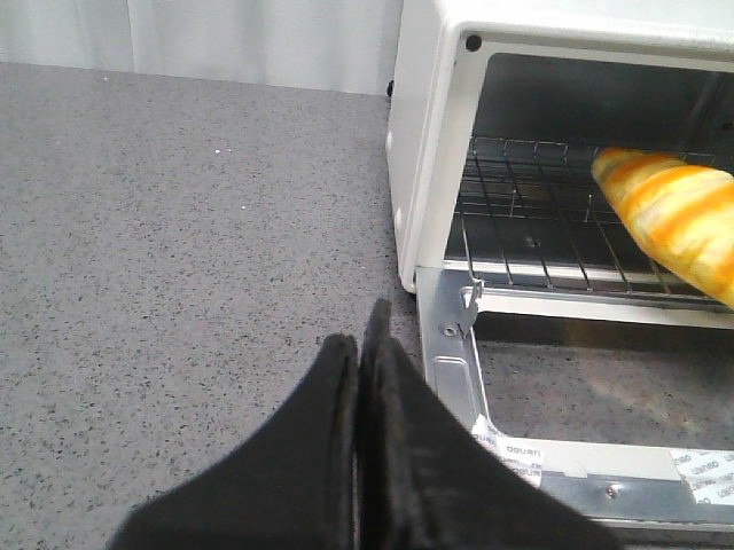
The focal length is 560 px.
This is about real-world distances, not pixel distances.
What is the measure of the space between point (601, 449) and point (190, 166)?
41.1cm

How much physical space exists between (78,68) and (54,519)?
1.891ft

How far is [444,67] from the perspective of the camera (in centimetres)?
28.4

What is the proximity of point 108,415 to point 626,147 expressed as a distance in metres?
0.482

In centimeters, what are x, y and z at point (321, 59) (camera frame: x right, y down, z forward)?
(-5.5, -22.8, 67.5)

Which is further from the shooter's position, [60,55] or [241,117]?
[60,55]

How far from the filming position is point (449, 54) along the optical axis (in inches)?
11.01

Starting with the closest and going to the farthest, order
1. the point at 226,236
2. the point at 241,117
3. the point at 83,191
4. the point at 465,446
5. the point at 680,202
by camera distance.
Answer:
1. the point at 465,446
2. the point at 680,202
3. the point at 226,236
4. the point at 83,191
5. the point at 241,117

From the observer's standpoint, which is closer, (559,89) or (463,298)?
(463,298)

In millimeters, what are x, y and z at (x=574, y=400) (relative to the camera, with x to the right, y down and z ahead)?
(125, 92, 343)

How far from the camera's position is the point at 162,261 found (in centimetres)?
41.4

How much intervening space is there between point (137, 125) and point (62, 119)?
0.074m

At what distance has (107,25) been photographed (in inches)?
25.65

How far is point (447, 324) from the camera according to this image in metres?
0.332

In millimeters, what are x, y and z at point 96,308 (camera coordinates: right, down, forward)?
(-177, 39, 371)

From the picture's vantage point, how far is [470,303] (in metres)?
0.323

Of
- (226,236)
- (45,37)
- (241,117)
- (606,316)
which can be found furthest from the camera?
(45,37)

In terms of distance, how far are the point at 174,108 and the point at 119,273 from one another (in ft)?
0.920

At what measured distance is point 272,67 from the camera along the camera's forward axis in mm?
681

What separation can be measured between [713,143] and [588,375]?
0.281m

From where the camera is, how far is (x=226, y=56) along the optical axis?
673mm

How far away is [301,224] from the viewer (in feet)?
1.532

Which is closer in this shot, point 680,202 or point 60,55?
point 680,202
